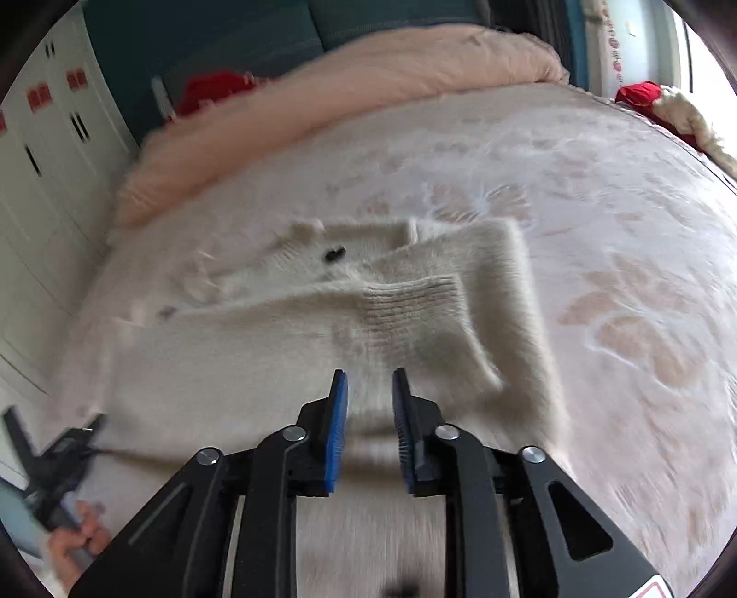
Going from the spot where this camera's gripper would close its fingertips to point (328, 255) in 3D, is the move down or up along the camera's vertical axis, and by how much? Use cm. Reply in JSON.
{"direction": "up", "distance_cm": 9.1}

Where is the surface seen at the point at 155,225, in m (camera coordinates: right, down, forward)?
(-0.577, -0.232, 0.578)

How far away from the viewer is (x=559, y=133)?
371mm

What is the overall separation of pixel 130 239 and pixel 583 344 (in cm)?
100.0

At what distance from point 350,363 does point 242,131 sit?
68.5 cm

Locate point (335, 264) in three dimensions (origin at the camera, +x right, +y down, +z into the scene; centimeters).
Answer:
(-3.3, -4.5, 26.9)

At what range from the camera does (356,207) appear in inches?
12.92

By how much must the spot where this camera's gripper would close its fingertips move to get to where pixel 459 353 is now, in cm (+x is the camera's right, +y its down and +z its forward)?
(5.2, -1.1, 3.3)

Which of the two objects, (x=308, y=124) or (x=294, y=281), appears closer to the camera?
(x=294, y=281)

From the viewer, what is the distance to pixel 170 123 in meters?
0.72

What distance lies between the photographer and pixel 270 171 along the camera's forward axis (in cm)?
50.8

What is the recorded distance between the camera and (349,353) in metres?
0.19

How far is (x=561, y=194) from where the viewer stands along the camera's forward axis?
0.26m

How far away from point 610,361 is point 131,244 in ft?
3.16

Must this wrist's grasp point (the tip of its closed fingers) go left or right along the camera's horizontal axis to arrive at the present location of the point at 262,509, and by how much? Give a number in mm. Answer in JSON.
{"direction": "left", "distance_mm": 25}

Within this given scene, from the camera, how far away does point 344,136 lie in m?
0.53

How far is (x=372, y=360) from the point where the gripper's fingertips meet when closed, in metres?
0.05

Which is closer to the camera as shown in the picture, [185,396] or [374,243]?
[185,396]

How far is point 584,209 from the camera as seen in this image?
0.789 ft

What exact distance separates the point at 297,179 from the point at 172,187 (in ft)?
1.49

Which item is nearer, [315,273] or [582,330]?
[582,330]

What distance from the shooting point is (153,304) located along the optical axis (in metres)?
0.34

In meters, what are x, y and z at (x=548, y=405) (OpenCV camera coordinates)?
(0.097, 0.051, 0.126)

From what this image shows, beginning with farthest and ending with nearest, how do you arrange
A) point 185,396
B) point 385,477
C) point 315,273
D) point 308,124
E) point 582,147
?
point 308,124 > point 582,147 > point 315,273 > point 185,396 > point 385,477

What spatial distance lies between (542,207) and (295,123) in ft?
2.00

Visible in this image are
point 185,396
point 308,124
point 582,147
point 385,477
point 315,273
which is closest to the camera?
point 385,477

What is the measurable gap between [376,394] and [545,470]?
0.12m
